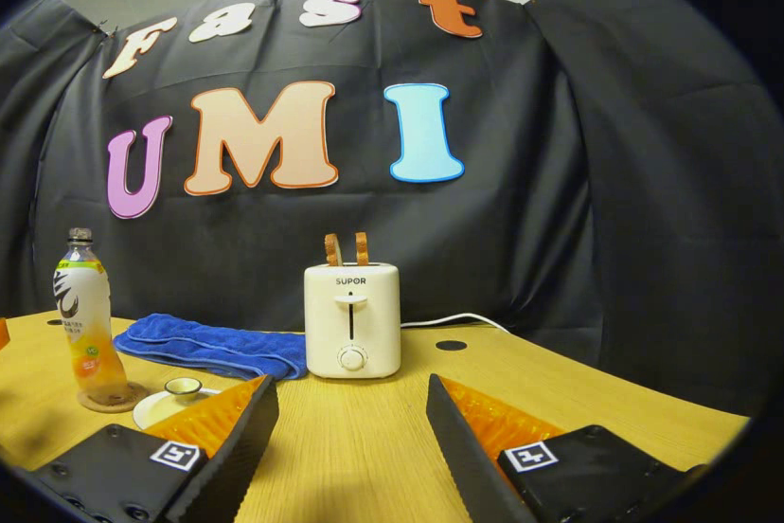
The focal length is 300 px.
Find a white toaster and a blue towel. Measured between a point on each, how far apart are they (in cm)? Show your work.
White toaster: pixel (352, 293), depth ≈ 39.2 cm
Blue towel: pixel (247, 354), depth ≈ 41.7 cm
Gap across the image ≈ 20.0 cm
Depth gap = 41.7 − 39.2 = 2.5 cm
Straight-line distance = √(gap across the image² + depth gap²) = √(20.0² + 2.5²) = 20.2 cm
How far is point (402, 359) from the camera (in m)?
0.481
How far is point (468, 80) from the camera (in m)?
0.725
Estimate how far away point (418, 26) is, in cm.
74.3
